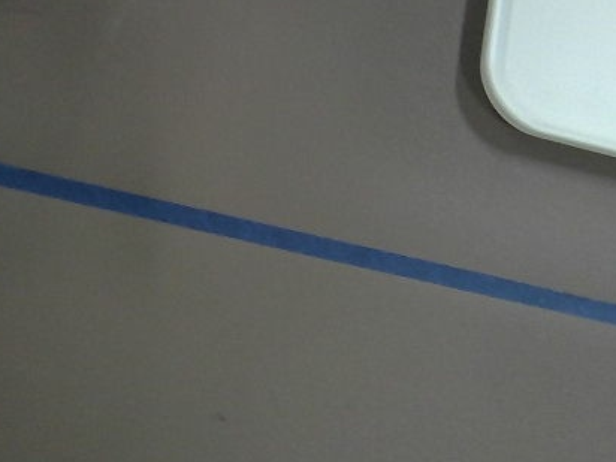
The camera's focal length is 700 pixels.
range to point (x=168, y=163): 11.9 inches.
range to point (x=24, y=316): 11.0 inches.
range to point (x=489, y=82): 13.4 inches.
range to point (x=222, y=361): 11.9 inches.
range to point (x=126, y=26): 12.0 inches.
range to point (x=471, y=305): 13.2 inches.
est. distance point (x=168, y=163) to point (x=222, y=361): 3.5 inches.
